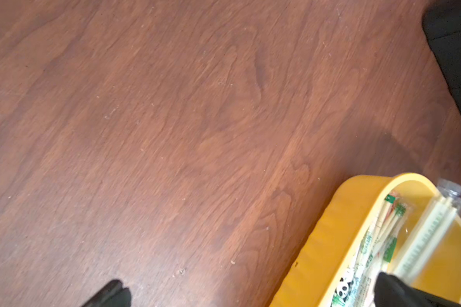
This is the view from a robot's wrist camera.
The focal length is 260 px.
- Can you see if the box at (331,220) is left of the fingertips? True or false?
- false
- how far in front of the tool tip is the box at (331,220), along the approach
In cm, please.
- 12.0 cm
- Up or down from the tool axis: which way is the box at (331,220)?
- down
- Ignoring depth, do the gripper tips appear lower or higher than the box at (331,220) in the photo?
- lower
